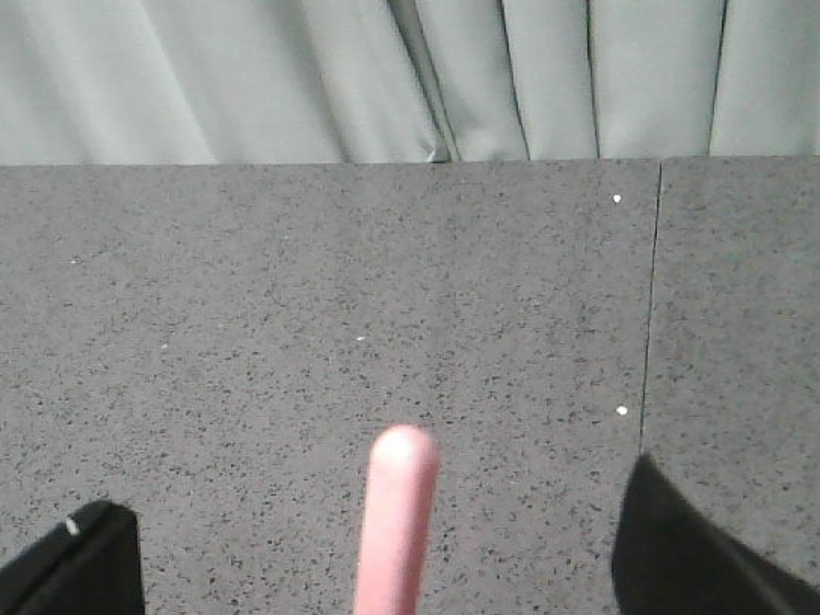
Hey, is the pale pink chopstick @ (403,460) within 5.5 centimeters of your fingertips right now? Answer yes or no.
yes
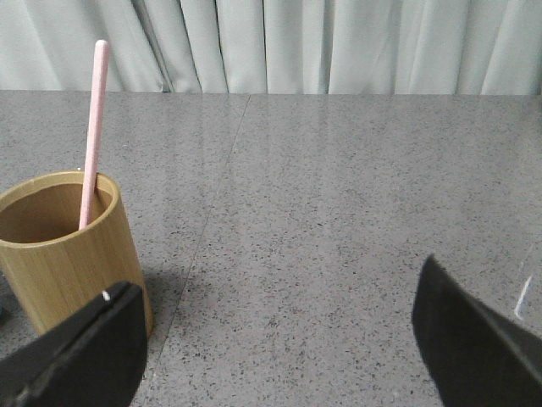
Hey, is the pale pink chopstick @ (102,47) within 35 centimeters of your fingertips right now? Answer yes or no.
yes
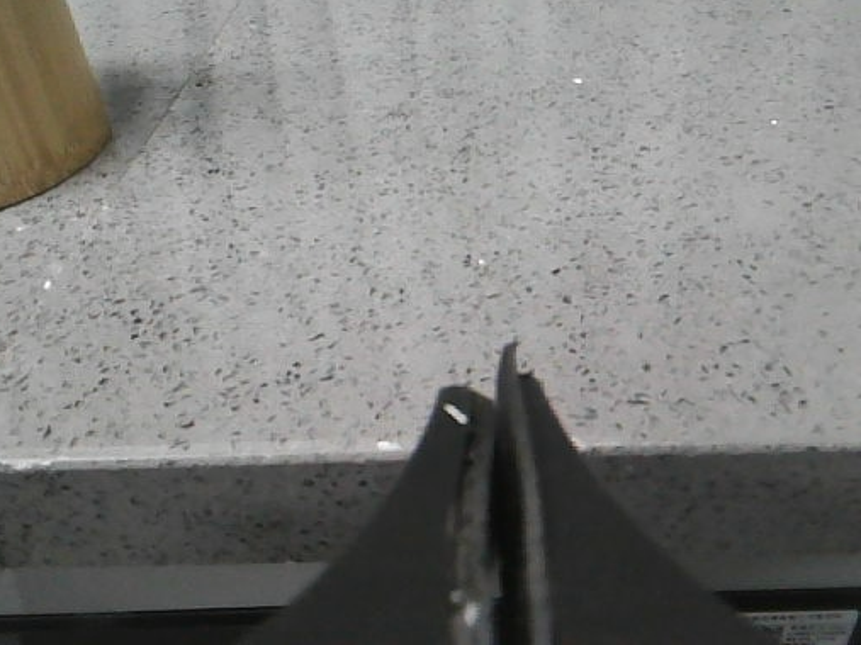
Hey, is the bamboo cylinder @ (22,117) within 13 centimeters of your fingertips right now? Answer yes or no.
no
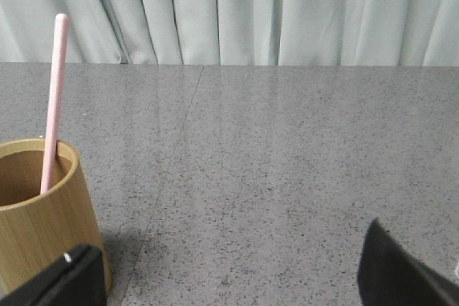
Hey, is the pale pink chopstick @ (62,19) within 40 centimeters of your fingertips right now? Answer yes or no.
yes
